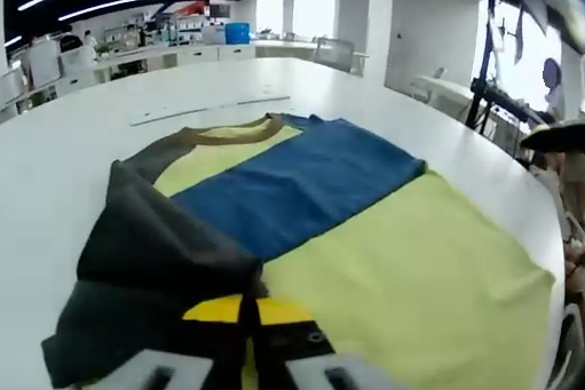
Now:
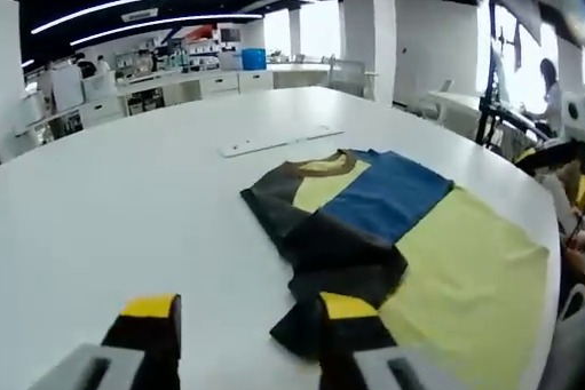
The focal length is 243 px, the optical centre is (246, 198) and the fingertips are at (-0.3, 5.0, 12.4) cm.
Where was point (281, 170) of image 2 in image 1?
[171, 138]
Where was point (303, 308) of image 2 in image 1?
[72, 329]
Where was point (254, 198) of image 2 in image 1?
[113, 171]
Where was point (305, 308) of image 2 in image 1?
[74, 330]
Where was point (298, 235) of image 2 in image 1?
[99, 225]
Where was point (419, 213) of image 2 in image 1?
[353, 206]
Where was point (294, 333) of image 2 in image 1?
[58, 362]
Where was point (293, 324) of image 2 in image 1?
[58, 350]
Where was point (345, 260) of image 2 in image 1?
[144, 276]
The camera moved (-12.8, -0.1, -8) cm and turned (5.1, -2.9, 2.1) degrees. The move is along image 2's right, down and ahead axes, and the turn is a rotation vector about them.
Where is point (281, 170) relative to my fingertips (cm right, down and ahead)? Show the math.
Same point in image 1: (171, 138)
Lens distortion: small
Corrected for the turn = (171, 138) rotated by (-5.1, 2.9, -2.1) degrees = (184, 164)
Shift in x = 184 - 281 = -97 px
Pixels from centre = 184 - 246 = -62 px
Depth = (focal length * move right - pixels from centre * move ahead) / shift = (243 * (-12.8) - (-62) * (-8)) / (-97) = (-3110.4 - 496) / (-97) = -3606.4 / (-97) = 37.2 cm
Right of the camera = (x - centre x) * depth / focal length = (281 - 246) * 37.2 / 243 = 5.4 cm
Down from the camera = (y - centre y) * depth / focal length = (170 - 198) * 37.2 / 243 = -4.3 cm
From the fingertips = (right, down, depth) - fingertips = (5.4, -4.3, 37.2) - (-0.3, 5.0, 12.4) = (5.7, -9.3, 24.8) cm
Between the fingers? no
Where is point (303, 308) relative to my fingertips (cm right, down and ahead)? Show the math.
Same point in image 1: (72, 329)
Lens distortion: too large to triangulate
Estimated depth ≈ 16.6 cm
Right of the camera ≈ 4.4 cm
Down from the camera ≈ 8.3 cm
From the fingertips = (right, down, depth) - fingertips = (4.4, 8.3, 16.6) - (-0.3, 5.0, 12.4) = (4.7, 3.3, 4.2) cm
Between the fingers? no
